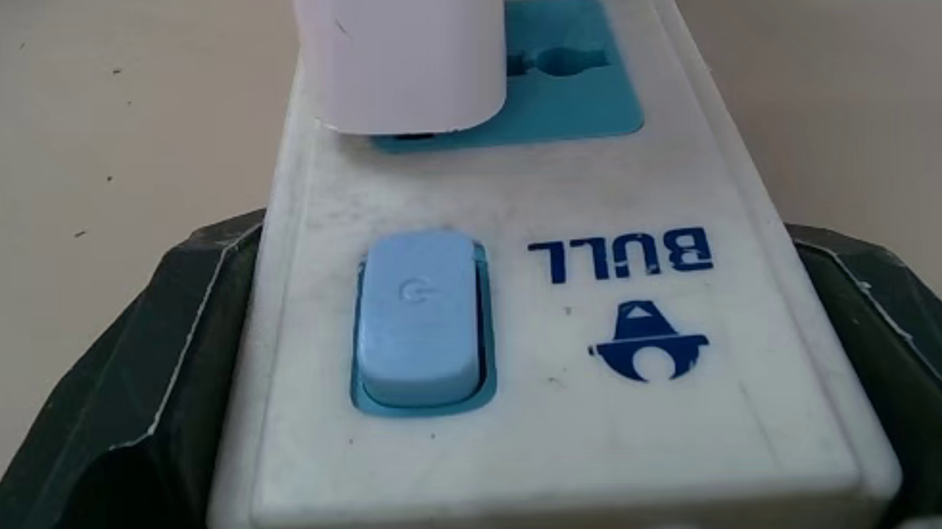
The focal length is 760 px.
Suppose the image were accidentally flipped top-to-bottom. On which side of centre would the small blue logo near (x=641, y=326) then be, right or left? right
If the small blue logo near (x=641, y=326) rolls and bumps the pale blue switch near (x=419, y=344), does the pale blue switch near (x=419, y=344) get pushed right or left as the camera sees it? left
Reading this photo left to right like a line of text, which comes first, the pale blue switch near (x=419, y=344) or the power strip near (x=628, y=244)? the pale blue switch
